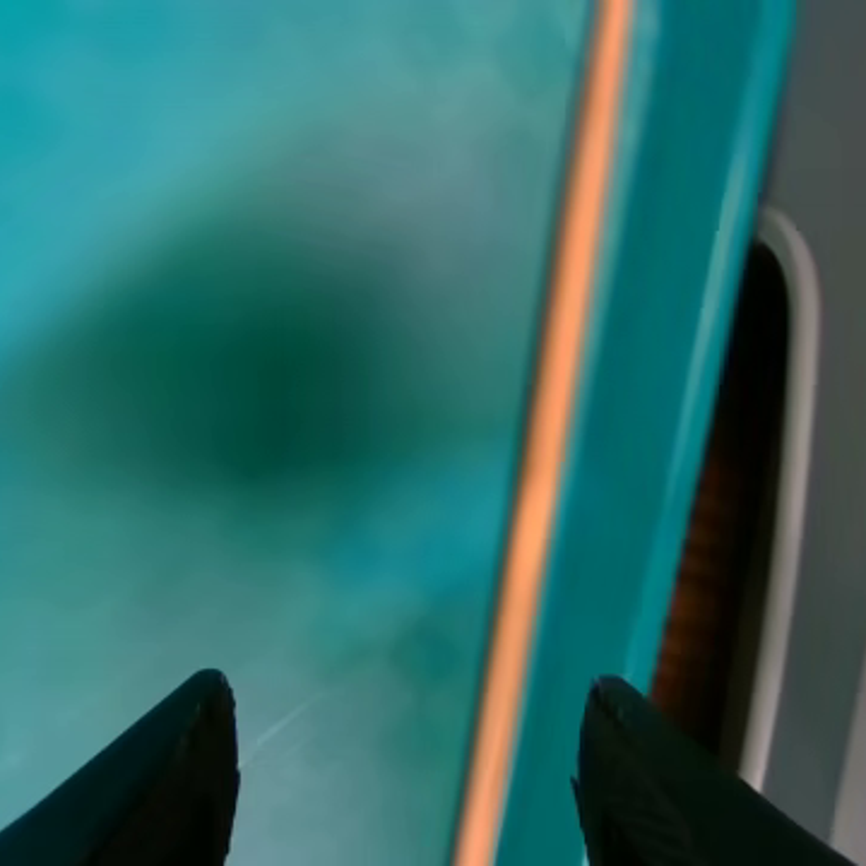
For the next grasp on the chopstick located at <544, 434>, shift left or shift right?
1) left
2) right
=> 2)
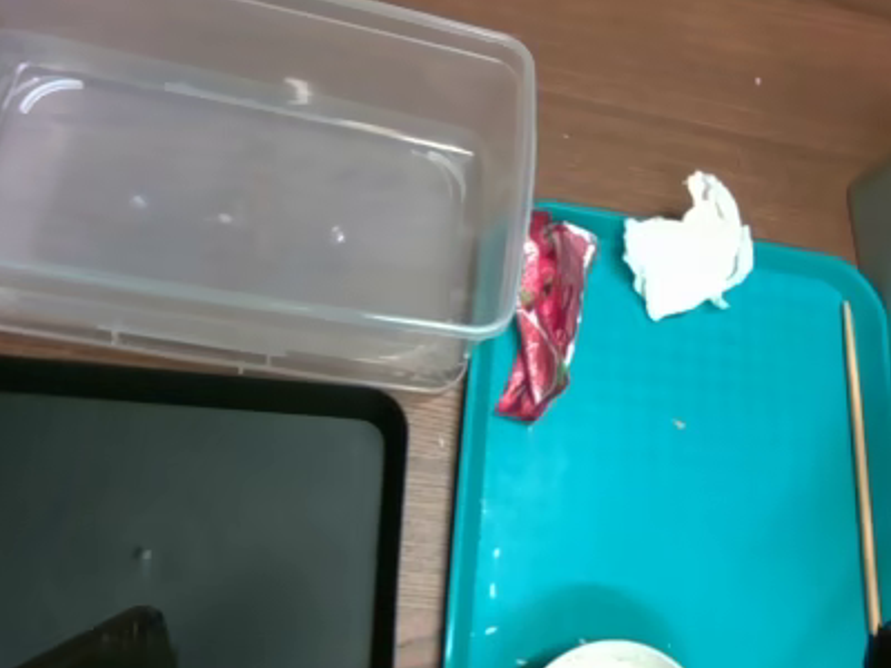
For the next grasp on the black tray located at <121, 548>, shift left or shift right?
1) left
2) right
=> 1)
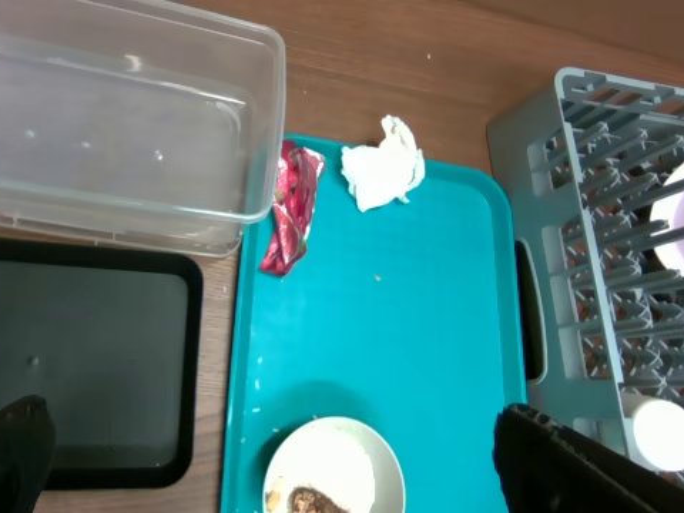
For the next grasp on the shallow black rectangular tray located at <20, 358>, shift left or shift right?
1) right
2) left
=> 2)
